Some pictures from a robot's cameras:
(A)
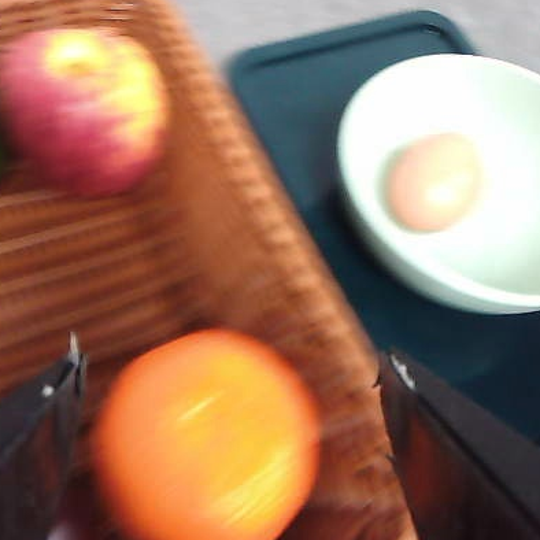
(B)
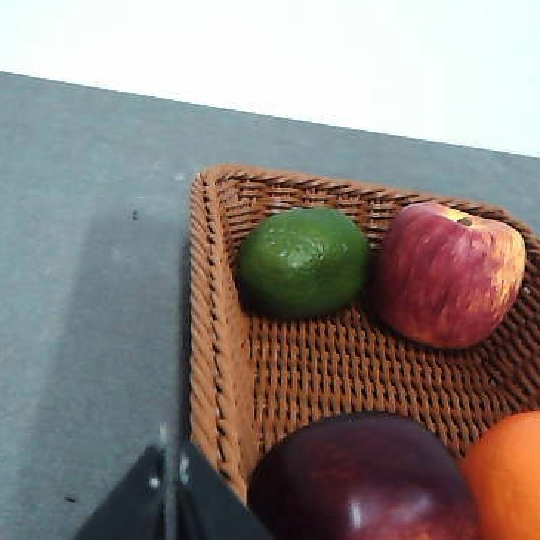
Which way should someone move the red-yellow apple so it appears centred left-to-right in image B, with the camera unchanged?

Left.

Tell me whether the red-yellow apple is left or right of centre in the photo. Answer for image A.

Left.

